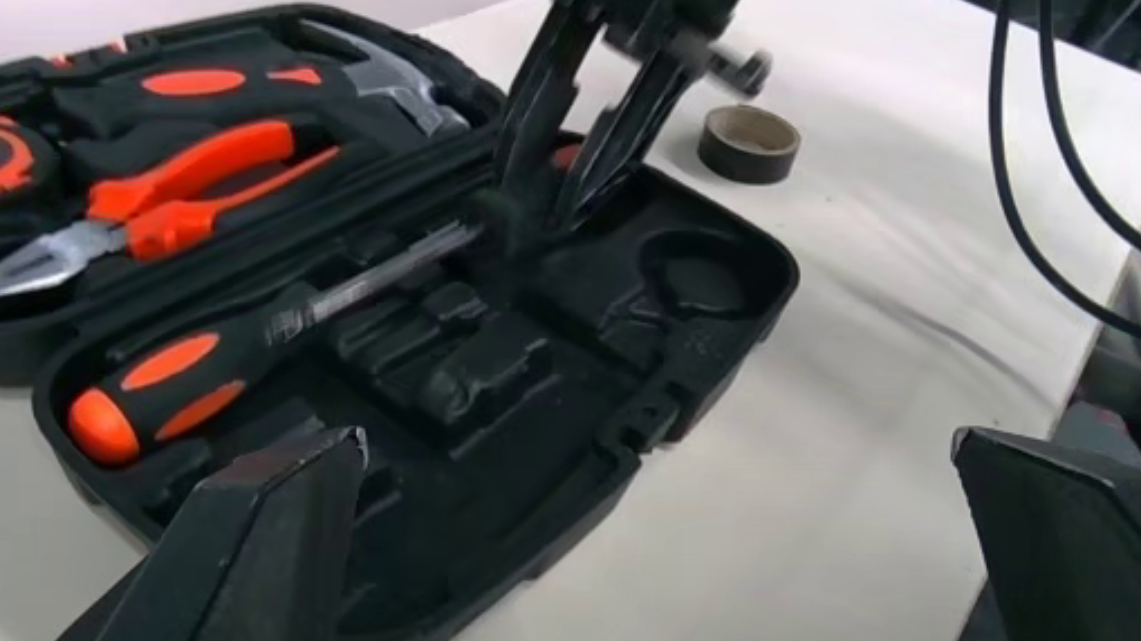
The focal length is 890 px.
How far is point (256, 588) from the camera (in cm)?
7.2
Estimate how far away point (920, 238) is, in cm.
41.8
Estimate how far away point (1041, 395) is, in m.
0.350
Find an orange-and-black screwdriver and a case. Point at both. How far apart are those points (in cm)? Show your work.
Orange-and-black screwdriver: pixel (160, 397), depth ≈ 23.7 cm
Case: pixel (509, 386), depth ≈ 27.4 cm
Offset in the image plane ≈ 9.0 cm
Depth offset = 27.4 − 23.7 = 3.7 cm
Total distance = √(offset in the image plane² + depth offset²) = √(9.0² + 3.7²) = 9.7 cm
